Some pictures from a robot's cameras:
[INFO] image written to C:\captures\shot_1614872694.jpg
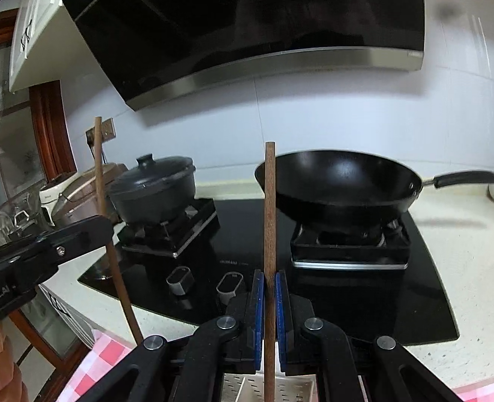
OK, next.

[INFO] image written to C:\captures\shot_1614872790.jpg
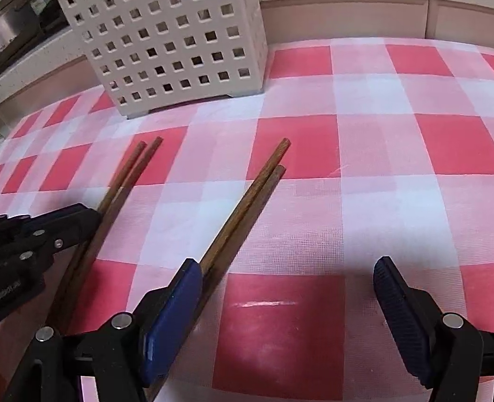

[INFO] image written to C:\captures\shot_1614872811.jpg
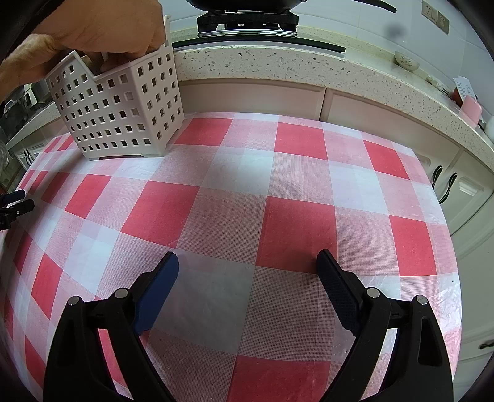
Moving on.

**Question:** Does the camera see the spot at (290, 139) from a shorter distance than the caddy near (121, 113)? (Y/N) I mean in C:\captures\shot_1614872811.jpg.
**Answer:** N

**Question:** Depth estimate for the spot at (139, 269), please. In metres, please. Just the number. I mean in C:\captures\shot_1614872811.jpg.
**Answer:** 0.114

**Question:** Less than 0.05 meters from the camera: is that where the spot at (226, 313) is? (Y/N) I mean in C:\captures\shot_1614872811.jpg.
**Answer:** N

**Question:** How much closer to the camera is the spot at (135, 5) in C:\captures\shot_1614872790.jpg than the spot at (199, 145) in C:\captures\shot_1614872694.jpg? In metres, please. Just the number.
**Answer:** 0.635

